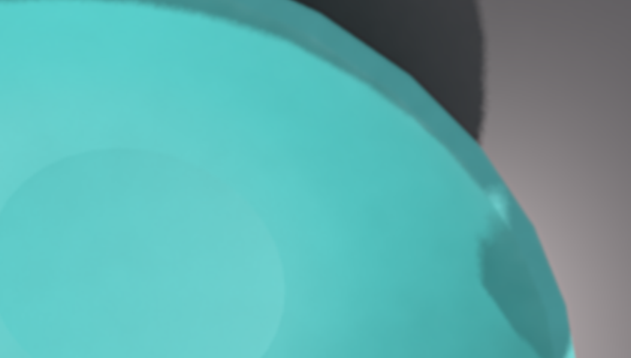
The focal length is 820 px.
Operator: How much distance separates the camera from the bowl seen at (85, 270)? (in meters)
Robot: 0.179
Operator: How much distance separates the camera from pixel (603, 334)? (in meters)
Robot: 0.189
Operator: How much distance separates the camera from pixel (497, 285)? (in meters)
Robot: 0.140
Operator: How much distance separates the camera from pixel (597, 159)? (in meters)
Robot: 0.171
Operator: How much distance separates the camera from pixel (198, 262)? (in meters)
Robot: 0.178
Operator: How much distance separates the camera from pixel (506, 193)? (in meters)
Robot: 0.115
